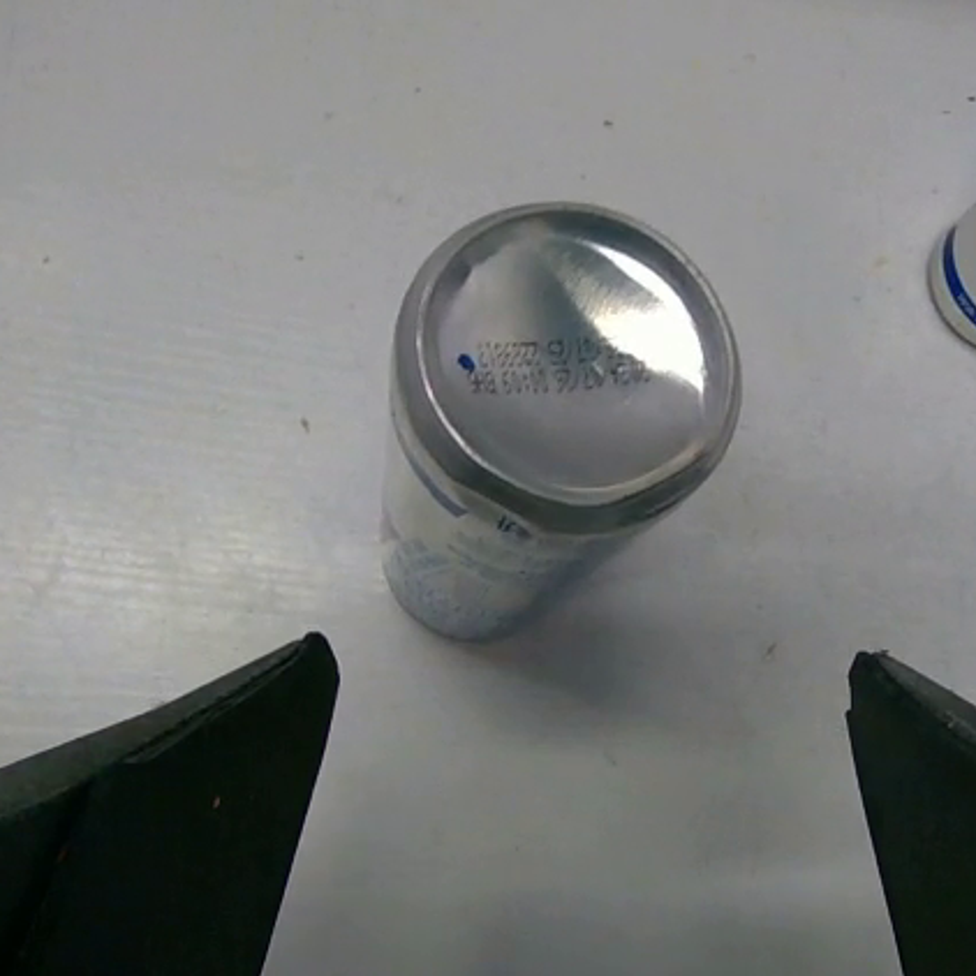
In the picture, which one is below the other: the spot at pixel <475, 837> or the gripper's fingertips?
the spot at pixel <475, 837>
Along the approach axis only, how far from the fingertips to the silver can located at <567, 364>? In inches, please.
0.8 inches
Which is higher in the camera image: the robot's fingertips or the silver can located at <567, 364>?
the silver can located at <567, 364>
